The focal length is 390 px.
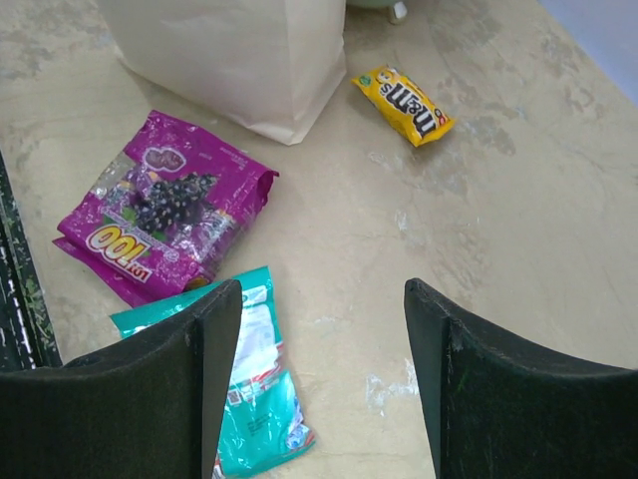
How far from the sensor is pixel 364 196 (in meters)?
0.427

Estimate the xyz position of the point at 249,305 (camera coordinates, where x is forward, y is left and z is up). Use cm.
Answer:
(33.5, 6.5, -5.2)

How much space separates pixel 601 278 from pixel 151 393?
1.513 feet

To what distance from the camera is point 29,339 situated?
0.362 meters

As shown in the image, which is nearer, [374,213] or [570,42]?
[374,213]

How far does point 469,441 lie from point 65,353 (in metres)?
0.394

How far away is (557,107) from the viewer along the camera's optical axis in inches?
18.80

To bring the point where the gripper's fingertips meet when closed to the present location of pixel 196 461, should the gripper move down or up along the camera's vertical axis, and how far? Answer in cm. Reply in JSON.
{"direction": "down", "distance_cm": 3.9}

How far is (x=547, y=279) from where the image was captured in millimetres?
401

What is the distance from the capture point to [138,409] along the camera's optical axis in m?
0.068

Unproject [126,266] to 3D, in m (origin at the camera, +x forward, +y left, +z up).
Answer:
(0.335, 0.172, -0.019)

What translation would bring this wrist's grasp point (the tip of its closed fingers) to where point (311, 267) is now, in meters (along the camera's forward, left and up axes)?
(0.248, 0.013, -0.008)

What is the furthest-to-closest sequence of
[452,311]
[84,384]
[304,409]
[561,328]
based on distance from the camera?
[561,328], [304,409], [452,311], [84,384]

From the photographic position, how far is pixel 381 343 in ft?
1.229

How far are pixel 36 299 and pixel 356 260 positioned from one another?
31.6 centimetres

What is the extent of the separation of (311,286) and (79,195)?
0.268 m

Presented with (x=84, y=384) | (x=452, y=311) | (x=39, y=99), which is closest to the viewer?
(x=84, y=384)

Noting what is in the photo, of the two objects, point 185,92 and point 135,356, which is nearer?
point 135,356

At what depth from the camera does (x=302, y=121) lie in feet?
1.413

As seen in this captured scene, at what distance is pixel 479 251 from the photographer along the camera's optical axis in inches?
16.11

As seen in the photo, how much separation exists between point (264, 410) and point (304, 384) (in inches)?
1.92

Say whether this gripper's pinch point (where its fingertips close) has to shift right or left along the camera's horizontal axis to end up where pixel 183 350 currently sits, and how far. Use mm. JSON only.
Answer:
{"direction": "left", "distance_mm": 31}

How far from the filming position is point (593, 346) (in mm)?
380

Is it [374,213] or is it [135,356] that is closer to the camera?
[135,356]

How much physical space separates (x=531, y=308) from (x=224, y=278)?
1.016 ft

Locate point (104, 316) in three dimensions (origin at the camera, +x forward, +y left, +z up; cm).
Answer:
(37.4, 21.3, -6.9)

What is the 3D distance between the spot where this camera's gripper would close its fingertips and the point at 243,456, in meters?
0.232
